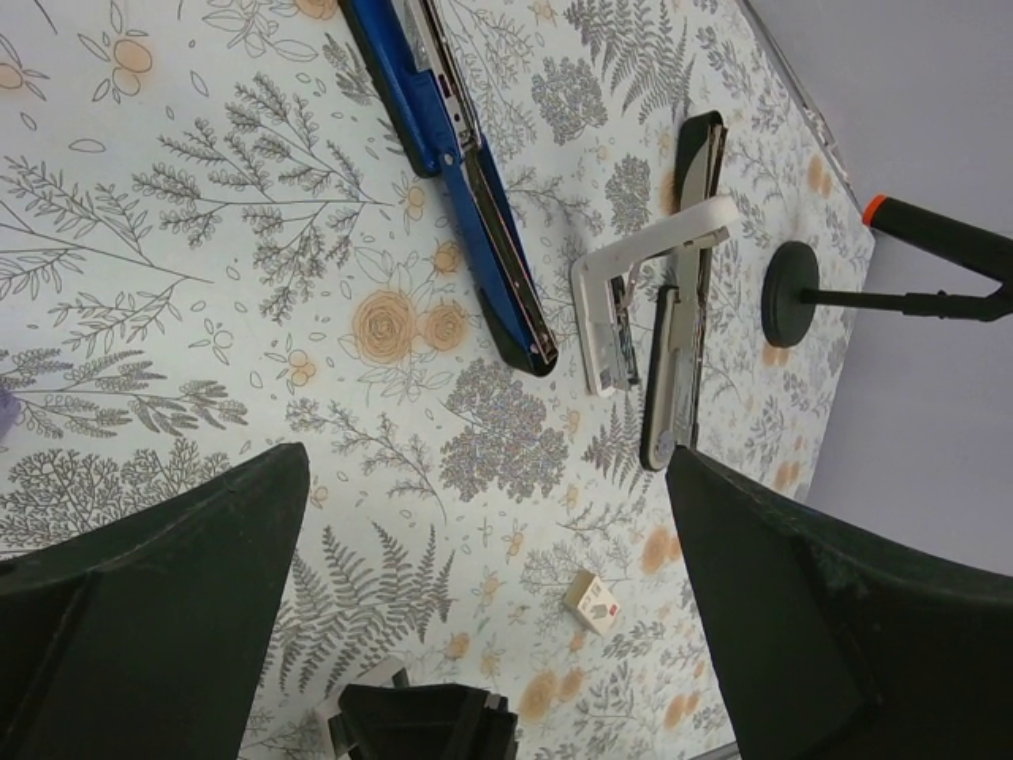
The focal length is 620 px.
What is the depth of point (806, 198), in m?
0.676
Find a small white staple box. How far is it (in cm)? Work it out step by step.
Position in the image: (589, 600)
Endpoints: (576, 616), (606, 587)
Apparent span = sqrt((606 - 576)^2 + (616 - 587)^2) = 42 px
True span ≈ 3.4 cm
Distance from the camera = focal length * true span / apparent span = 620 * 3.4 / 42 = 50.2 cm
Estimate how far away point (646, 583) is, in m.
0.570
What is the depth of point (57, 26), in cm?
21.7
